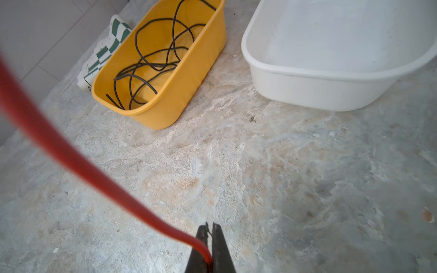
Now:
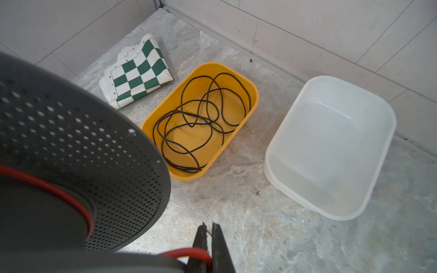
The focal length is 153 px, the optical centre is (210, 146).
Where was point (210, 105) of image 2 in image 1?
[180, 49]
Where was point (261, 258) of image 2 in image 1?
[273, 205]
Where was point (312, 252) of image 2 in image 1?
[363, 176]
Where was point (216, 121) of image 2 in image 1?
hidden
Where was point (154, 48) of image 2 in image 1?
[120, 23]
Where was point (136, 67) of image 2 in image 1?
[108, 49]
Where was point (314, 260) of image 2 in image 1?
[371, 188]
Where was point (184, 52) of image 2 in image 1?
hidden
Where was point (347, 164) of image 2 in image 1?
[389, 34]
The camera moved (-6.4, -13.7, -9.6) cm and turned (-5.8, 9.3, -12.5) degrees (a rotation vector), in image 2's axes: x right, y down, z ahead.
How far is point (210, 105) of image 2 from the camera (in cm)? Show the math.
Same point in image 1: (180, 49)
Lens distortion: small, but non-square pixels can throw off triangulation
Depth by eye: about 38.3 cm
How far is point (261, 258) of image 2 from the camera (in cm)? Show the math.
Same point in image 1: (273, 205)
Lens distortion: small, but non-square pixels can throw off triangulation
Depth by eye: about 27.7 cm
